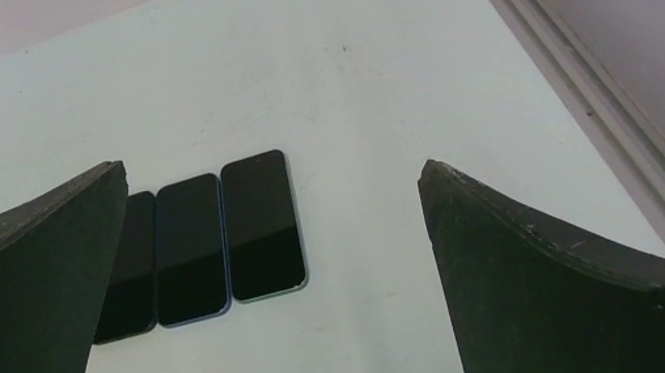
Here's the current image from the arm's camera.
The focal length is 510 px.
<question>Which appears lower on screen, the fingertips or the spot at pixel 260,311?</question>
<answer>the spot at pixel 260,311</answer>
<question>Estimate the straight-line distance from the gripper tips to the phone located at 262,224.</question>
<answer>34.5 centimeters</answer>
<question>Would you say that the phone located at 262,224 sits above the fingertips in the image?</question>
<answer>no</answer>
